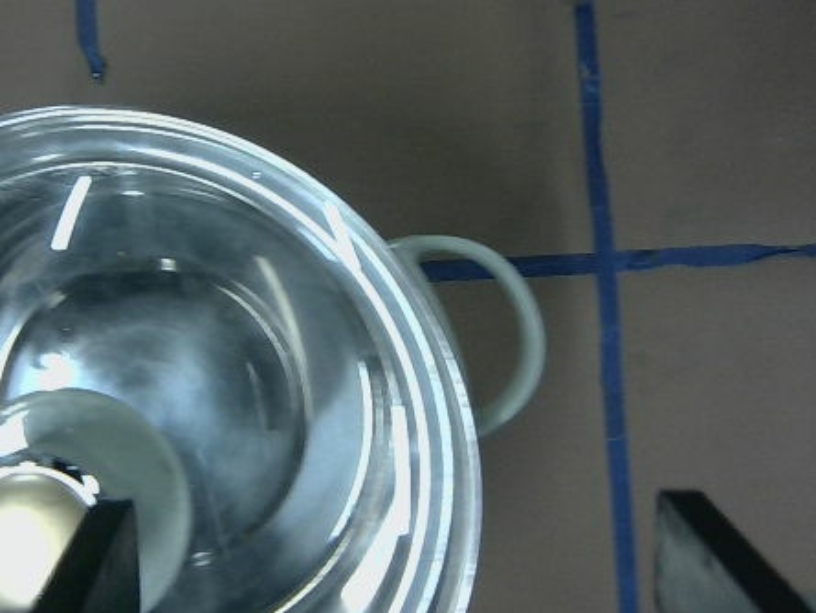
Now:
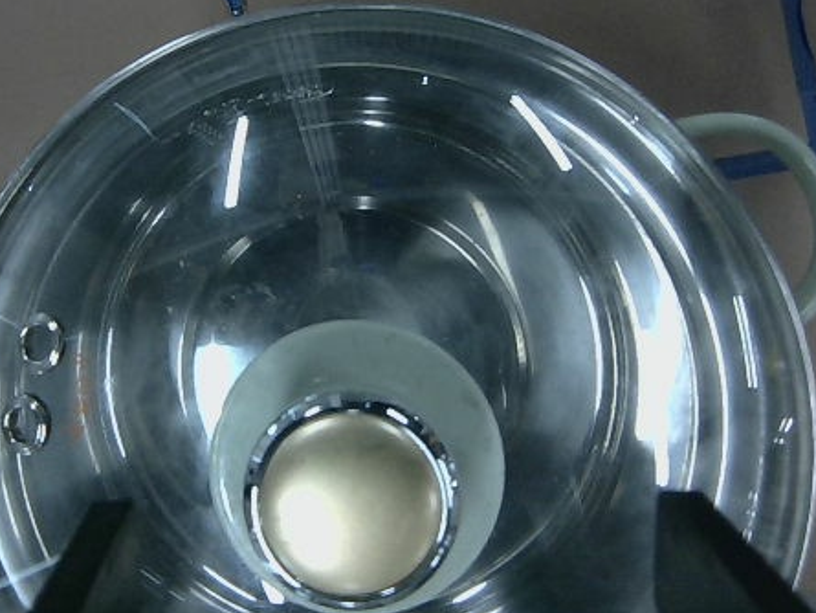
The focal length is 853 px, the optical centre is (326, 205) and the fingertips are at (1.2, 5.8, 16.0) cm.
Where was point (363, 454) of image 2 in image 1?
[45, 505]
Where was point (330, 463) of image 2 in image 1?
[18, 510]
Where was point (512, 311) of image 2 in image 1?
[293, 379]
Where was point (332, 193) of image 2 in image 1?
[150, 253]
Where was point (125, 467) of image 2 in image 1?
out of view
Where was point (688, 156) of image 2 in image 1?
[399, 278]
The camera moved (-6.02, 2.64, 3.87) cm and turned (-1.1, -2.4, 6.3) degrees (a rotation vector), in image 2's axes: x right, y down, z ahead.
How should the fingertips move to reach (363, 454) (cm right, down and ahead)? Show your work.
In image 1: (45, 505)
Lens distortion: small
Without the rotation = (45, 505) rotated by (1.1, 2.4, -6.3) degrees = (119, 510)
Parallax in x = 119 - 363 = -244 px
Pixels from centre = 119 - 326 = -207 px
Depth = (focal length × move right - pixels from centre × move ahead) / parallax = (853 × (-6.02) - (-207) × 3.87) / (-244) = (-5135.06 - (-801.09)) / (-244) = -4333.97 / (-244) = 17.8 cm
Right of the camera = (x - centre x) × depth / focal length = (363 - 326) × 17.8 / 853 = 0.8 cm
Down from the camera = (y - centre y) × depth / focal length = (454 - 205) × 17.8 / 853 = 5.2 cm
From the fingertips = (right, down, depth) - fingertips = (0.8, 5.2, 17.8) - (1.2, 5.8, 16.0) = (-0.4, -0.6, 1.8) cm
If I closed now, would that point be between the fingertips? no
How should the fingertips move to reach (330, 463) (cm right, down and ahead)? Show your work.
In image 1: (18, 510)
Lens distortion: small
Without the rotation = (18, 510) rotated by (1.1, 2.4, -6.3) degrees = (93, 517)
Parallax in x = 93 - 330 = -237 px
Pixels from centre = 93 - 326 = -233 px
Depth = (focal length × move right - pixels from centre × move ahead) / parallax = (853 × (-6.02) - (-233) × 3.87) / (-237) = (-5135.06 - (-901.71)) / (-237) = -4233.35 / (-237) = 17.9 cm
Right of the camera = (x - centre x) × depth / focal length = (330 - 326) × 17.9 / 853 = 0.1 cm
Down from the camera = (y - centre y) × depth / focal length = (463 - 205) × 17.9 / 853 = 5.4 cm
From the fingertips = (right, down, depth) - fingertips = (0.1, 5.4, 17.9) - (1.2, 5.8, 16.0) = (-1.1, -0.4, 1.9) cm
If I closed now, would that point be between the fingertips? no
